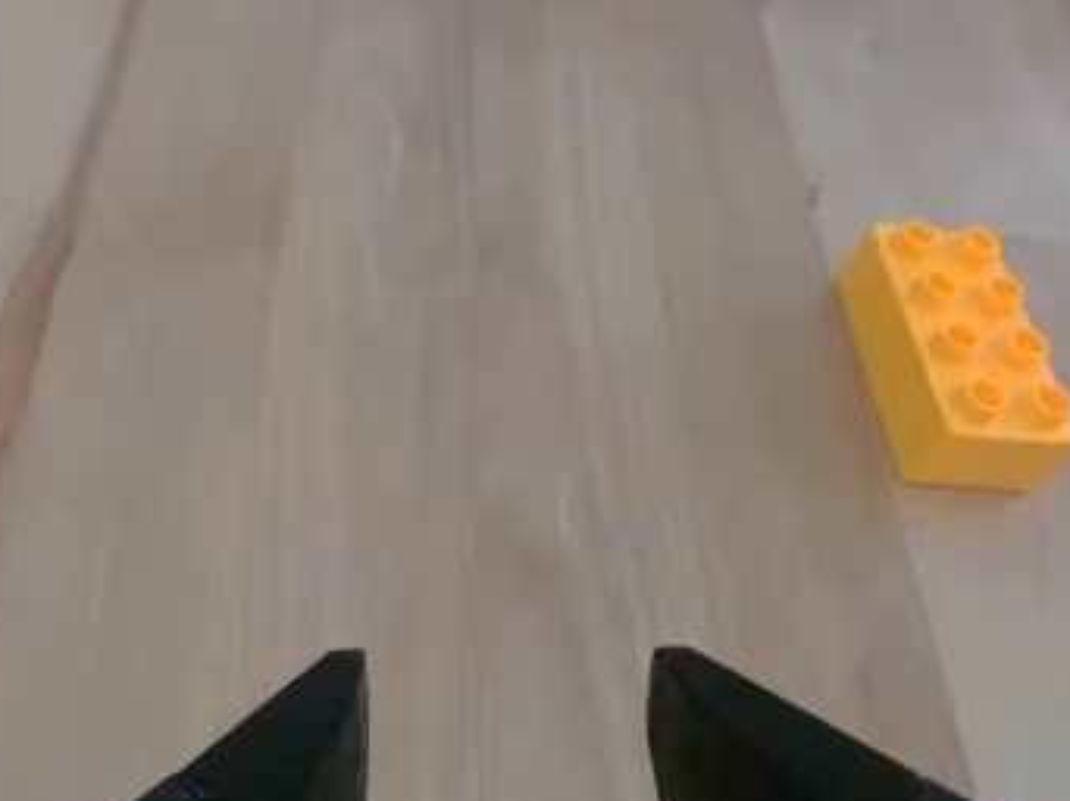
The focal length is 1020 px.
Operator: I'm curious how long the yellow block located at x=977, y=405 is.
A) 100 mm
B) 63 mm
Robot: B
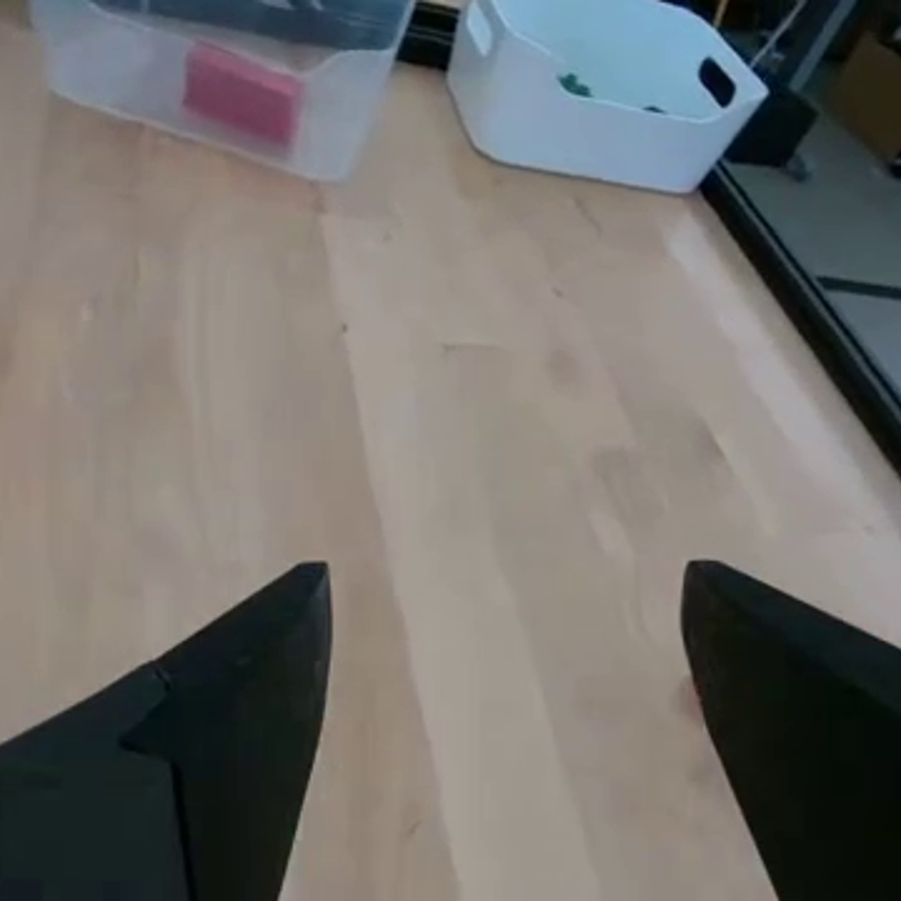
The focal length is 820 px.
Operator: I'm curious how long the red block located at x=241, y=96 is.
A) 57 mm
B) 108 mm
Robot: A
